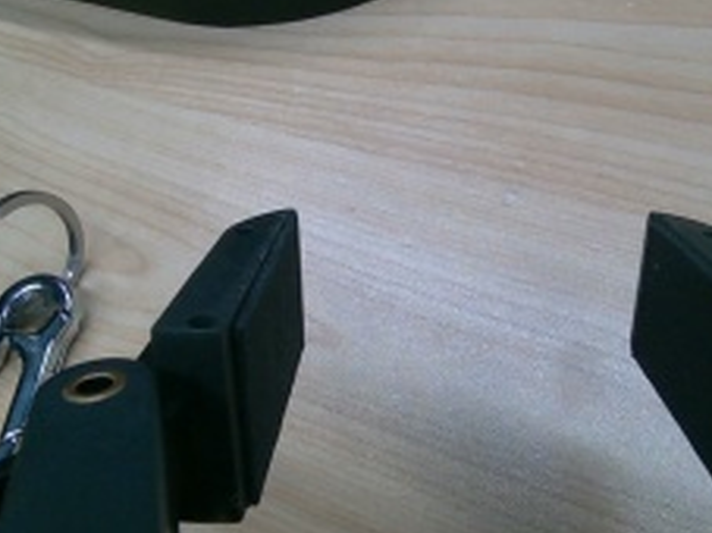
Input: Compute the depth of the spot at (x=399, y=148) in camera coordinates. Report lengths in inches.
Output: approx. 6.7 inches
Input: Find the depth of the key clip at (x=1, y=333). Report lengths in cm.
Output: approx. 15.2 centimetres
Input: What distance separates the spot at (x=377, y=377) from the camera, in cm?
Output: approx. 13.9 centimetres
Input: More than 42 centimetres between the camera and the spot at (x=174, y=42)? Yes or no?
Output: no
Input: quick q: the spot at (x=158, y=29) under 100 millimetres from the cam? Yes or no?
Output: no
